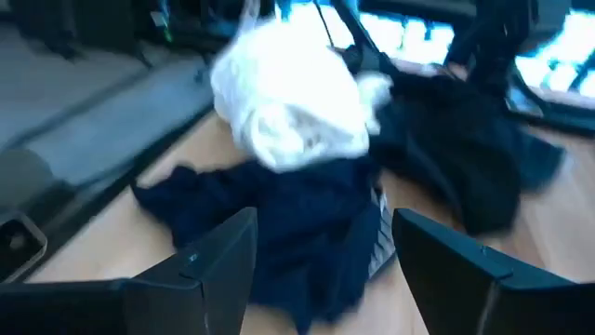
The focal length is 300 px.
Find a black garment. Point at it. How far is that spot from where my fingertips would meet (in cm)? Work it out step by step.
Where the fingertips would meet: pixel (335, 219), depth ≈ 10.9 cm
Black garment: pixel (449, 143), depth ≈ 30.0 cm
Forward = object depth - fingertip depth = 30.0 - 10.9 = 19.1 cm
Right of the fingertips ≈ 13.3 cm
Down from the fingertips ≈ -4.3 cm
Distance = √(forward² + right² + down²) = √(19.1² + 13.3² + (-4.3)²) = 23.7 cm
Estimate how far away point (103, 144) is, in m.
1.788
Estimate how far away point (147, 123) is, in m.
1.996
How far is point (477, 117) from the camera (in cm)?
31.4
